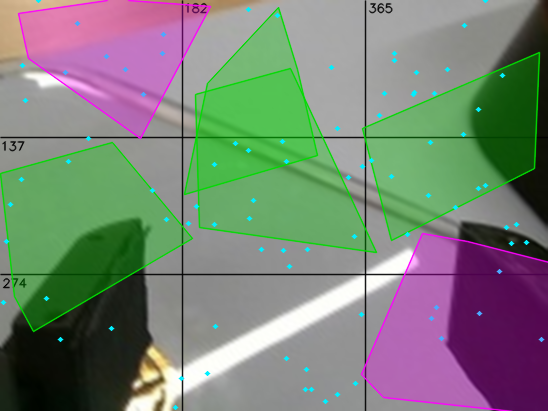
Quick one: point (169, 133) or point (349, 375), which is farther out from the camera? Point (169, 133).
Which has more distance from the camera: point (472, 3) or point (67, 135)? Point (472, 3).
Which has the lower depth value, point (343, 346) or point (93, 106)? Point (343, 346).
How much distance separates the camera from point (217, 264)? 21.4 cm.
